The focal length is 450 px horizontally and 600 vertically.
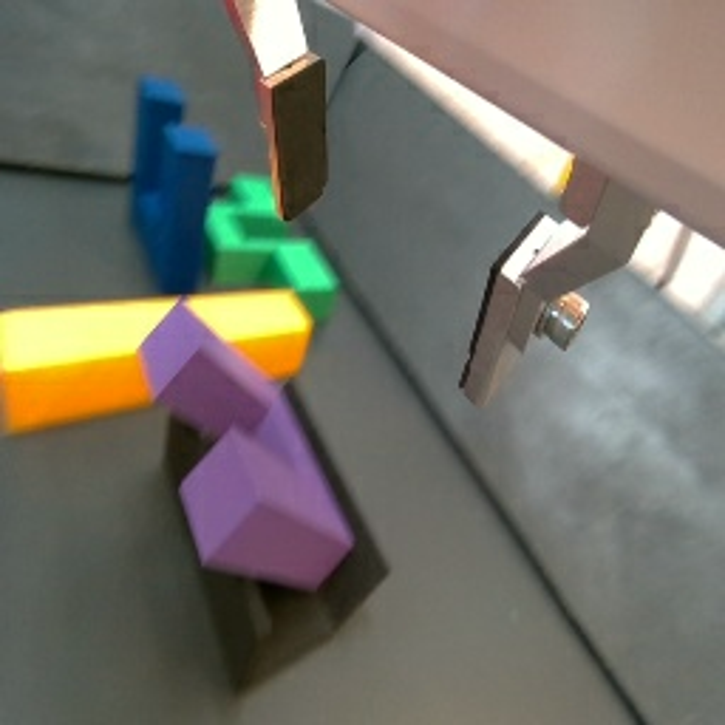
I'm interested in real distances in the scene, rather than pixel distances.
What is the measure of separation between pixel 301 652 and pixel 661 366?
1.066ft

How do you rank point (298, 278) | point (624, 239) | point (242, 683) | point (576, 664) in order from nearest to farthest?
point (624, 239) → point (242, 683) → point (576, 664) → point (298, 278)

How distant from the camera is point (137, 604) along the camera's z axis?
0.22 m

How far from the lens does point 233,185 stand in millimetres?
478

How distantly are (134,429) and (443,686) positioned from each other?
0.22 m

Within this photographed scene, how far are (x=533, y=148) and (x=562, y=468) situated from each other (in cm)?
34.1

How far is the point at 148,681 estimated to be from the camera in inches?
8.07

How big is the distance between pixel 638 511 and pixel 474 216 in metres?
0.26

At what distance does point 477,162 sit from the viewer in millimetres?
483

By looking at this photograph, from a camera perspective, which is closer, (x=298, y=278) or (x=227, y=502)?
(x=227, y=502)

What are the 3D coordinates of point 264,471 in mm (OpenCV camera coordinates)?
(-38, 34, 192)

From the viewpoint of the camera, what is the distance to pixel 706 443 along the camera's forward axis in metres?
0.33

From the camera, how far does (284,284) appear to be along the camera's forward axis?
16.20 inches

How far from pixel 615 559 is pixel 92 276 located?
434 millimetres

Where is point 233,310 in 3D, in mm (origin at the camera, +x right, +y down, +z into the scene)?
(-90, -31, 332)

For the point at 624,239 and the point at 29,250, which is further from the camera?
the point at 29,250

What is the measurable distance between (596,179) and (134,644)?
236 millimetres

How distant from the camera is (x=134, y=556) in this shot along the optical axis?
0.24 metres

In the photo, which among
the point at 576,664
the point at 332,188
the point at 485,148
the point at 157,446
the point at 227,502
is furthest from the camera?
the point at 332,188

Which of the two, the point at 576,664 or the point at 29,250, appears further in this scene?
the point at 29,250

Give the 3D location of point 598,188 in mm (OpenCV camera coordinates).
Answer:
(47, -26, 85)

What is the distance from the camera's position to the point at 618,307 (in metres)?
0.38

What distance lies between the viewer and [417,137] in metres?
0.52
